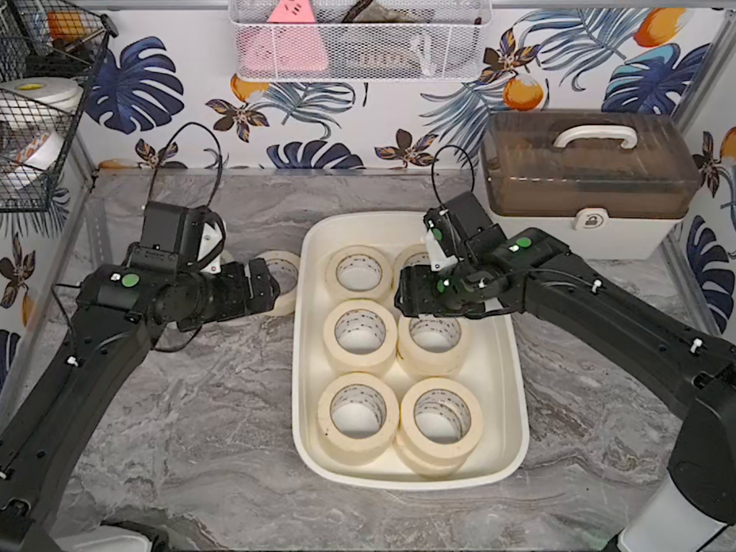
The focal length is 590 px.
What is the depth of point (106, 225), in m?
1.150
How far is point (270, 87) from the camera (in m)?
1.119
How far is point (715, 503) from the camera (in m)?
0.480
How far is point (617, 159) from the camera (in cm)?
96.7
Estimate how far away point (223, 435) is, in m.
0.892
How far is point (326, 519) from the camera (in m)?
0.815
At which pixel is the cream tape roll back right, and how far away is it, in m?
(361, 273), 1.066 m
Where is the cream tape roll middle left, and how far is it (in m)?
(359, 336), 0.986 m
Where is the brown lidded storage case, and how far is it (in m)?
(629, 176), 1.099 m
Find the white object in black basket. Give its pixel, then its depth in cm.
(27, 116), 82.3 cm
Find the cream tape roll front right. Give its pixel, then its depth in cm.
(441, 424), 90.0 cm
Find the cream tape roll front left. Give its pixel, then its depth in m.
(358, 415), 0.907 m
